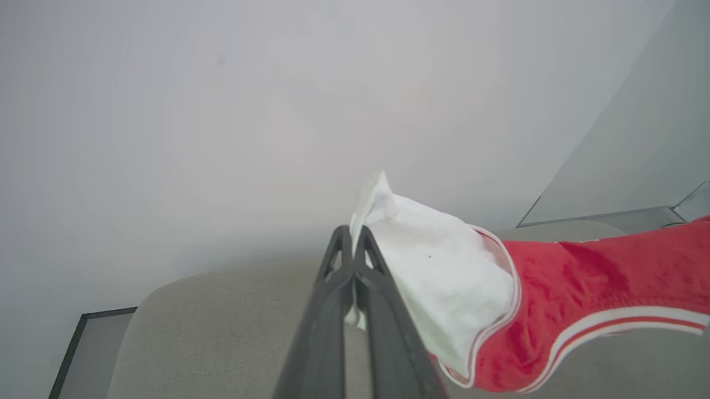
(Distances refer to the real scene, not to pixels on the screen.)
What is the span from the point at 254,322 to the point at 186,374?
109 millimetres

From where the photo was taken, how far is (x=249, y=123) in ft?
1.480

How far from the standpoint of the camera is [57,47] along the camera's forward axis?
32.3 cm

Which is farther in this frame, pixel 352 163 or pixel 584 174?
pixel 584 174

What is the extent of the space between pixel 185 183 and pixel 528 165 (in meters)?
0.784

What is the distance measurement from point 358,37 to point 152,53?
0.284 meters

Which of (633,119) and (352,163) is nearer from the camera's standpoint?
(352,163)

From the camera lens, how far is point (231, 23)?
0.357 meters

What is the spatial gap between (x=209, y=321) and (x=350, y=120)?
1.335 ft

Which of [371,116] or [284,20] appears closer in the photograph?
[284,20]

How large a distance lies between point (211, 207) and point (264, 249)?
17.1cm

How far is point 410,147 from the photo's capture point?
563 mm

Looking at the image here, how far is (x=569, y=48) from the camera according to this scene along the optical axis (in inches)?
19.77

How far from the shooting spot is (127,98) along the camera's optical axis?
384 mm

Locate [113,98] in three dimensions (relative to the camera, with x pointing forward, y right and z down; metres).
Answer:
(0.380, -0.342, -0.132)

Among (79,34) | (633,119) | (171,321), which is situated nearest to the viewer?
(79,34)

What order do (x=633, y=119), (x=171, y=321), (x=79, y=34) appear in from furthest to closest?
(x=633, y=119) > (x=171, y=321) > (x=79, y=34)

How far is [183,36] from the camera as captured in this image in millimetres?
354

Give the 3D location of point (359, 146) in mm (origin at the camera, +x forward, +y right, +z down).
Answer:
(530, 11, -87)

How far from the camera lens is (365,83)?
45.4 centimetres

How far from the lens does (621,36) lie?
1.672 ft

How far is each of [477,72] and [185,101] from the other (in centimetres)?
49.1

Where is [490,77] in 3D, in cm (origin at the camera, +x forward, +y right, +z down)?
(50.3, 25.5, -21.1)
